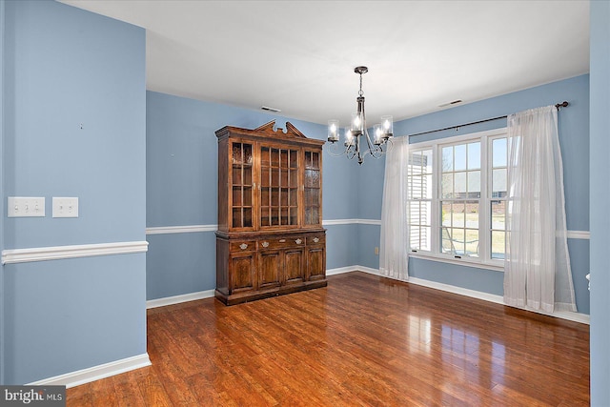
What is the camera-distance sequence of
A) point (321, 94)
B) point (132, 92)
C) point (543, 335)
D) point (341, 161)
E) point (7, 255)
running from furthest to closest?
1. point (341, 161)
2. point (321, 94)
3. point (543, 335)
4. point (132, 92)
5. point (7, 255)

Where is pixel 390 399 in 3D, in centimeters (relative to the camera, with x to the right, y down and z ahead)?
(56, 130, 215)

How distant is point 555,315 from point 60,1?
538 cm

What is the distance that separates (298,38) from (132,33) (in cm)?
131

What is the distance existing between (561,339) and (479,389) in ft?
4.70

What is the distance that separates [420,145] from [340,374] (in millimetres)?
3753

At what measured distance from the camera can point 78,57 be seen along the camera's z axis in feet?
7.63

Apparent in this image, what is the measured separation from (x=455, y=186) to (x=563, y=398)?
3.01 metres

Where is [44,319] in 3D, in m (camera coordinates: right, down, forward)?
(-1.76, 0.78, 2.20)

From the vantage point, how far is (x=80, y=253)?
91.5 inches

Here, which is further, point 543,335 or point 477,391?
point 543,335

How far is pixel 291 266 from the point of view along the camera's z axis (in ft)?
15.3

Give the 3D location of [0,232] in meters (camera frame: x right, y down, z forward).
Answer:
(-1.89, 0.18, 2.02)

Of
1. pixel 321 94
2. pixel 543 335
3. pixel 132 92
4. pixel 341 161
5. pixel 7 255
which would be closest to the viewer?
pixel 7 255

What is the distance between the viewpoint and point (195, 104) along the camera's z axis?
14.3 feet

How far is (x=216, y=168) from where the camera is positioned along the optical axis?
14.9 ft

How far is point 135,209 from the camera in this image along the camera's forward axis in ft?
8.39

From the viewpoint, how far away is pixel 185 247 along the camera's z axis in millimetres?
4293

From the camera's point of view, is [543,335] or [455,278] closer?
[543,335]

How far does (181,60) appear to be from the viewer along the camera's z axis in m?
3.18

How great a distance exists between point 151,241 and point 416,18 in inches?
145

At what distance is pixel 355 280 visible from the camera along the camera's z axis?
17.6ft
